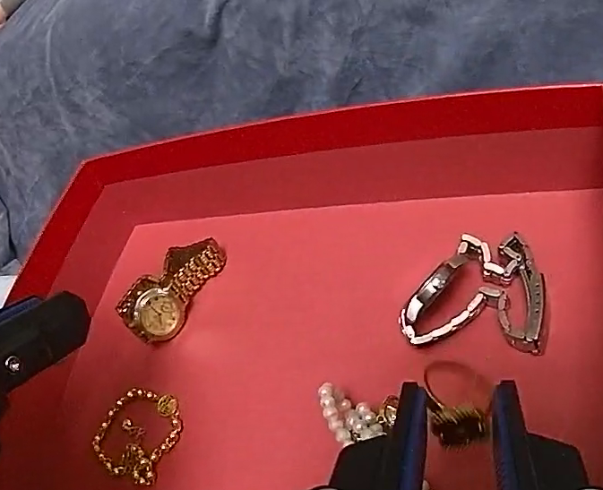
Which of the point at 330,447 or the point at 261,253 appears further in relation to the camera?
the point at 261,253

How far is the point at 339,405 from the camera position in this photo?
6.38 inches

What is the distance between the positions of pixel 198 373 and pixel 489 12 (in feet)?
1.567

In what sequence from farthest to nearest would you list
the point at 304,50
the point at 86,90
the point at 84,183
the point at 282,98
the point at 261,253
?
the point at 86,90, the point at 282,98, the point at 304,50, the point at 84,183, the point at 261,253

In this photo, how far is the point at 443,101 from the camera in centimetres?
17.7

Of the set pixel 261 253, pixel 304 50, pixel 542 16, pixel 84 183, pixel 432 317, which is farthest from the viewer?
pixel 304 50

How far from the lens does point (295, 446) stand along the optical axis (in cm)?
17.7

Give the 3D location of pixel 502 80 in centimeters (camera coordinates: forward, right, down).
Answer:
(55.1, 21.0, -18.2)

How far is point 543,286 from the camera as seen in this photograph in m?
0.160

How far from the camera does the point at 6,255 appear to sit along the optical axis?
1.135 m

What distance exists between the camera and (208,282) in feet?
0.791

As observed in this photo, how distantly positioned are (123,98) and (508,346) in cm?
75.9

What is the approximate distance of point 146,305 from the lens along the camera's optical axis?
0.742 ft

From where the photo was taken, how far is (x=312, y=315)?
20.6cm

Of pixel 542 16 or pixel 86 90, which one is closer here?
pixel 542 16

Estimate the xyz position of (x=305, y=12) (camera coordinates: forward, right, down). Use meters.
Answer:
(0.601, -0.007, -0.267)

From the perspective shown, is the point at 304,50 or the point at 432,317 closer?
the point at 432,317

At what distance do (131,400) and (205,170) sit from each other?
10.3 cm

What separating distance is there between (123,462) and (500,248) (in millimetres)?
167

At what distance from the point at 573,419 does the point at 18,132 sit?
1.044 m

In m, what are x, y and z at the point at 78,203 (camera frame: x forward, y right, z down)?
(0.260, -0.113, -0.020)

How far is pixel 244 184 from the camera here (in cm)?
24.0

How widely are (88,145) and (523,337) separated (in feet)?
2.864
